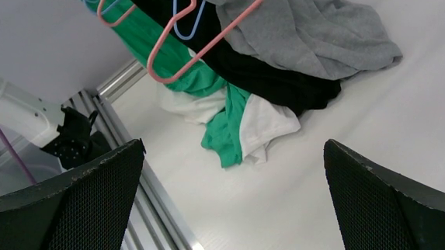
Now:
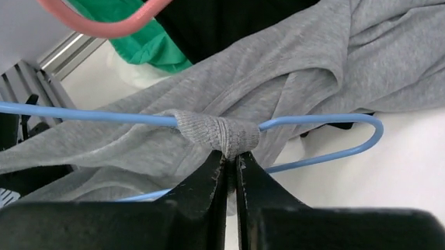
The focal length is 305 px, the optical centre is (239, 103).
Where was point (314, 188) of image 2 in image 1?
[275, 169]
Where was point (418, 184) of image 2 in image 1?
hidden
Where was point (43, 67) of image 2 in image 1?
[101, 93]
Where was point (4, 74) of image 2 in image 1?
[71, 98]
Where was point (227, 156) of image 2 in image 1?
on the gripper
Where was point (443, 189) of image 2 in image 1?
hidden
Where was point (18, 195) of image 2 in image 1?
hidden
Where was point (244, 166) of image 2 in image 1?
on the gripper
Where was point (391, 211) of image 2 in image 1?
on the gripper
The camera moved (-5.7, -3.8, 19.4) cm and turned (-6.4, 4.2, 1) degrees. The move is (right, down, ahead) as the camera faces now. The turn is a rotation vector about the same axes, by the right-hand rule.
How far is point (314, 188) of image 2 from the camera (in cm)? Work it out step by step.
In image 1: (275, 169)
Lens distortion: small
Corrected for the turn = (275, 169) rotated by (6.4, -4.2, -1) degrees = (253, 133)
Disparity in x = 253 − 314 = -61 px
Pixels from centre = 253 − 239 = 14 px
Depth = (focal length × move right − pixels from centre × move ahead) ÷ disparity = (305 × (-5.7) − 14 × 19.4) ÷ (-61) = (-1738.5 − 271.6) ÷ (-61) = -2010.1 ÷ (-61) = 33.0 cm
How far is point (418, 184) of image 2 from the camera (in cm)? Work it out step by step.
In image 1: hidden, so can't triangulate
Depth ≈ 29.6 cm
